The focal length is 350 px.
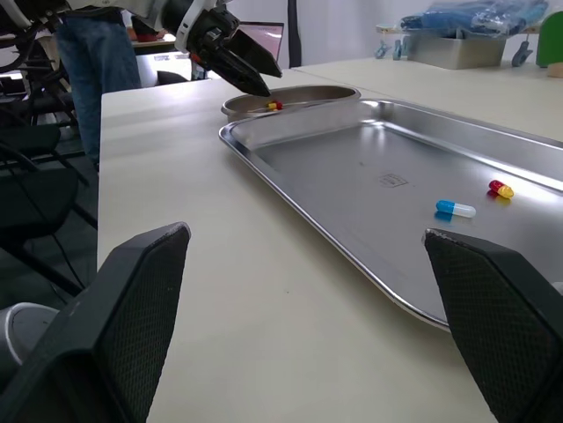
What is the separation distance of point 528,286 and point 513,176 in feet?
0.819

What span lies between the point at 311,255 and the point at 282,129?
0.645ft

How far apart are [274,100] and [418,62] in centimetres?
51.7

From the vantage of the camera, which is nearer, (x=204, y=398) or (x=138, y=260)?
(x=138, y=260)

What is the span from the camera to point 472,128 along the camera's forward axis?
0.307 meters

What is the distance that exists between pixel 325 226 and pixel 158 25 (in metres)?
0.334

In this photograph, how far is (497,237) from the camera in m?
0.201

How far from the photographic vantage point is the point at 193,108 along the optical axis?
521 millimetres

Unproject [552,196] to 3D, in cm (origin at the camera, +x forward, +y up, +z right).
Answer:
(23.8, 1.2, 19.4)

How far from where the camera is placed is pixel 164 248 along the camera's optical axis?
8.2cm

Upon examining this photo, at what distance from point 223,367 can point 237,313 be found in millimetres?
30

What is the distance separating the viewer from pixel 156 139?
396 millimetres

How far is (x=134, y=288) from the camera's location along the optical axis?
0.212ft

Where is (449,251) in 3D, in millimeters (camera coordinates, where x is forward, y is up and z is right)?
(88, -10, 44)

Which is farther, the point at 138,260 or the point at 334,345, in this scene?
the point at 334,345

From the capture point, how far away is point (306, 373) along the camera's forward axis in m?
0.132

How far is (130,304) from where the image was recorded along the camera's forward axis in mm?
63

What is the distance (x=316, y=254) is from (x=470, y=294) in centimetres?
12.0

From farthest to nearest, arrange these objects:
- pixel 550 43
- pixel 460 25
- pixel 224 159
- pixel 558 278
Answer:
pixel 460 25, pixel 550 43, pixel 224 159, pixel 558 278

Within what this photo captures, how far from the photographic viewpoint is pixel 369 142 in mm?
351

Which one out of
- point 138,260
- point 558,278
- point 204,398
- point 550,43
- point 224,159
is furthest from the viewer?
point 550,43

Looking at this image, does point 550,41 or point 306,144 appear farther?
point 550,41

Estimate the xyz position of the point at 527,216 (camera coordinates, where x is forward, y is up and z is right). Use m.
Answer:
(0.220, -0.002, 0.162)
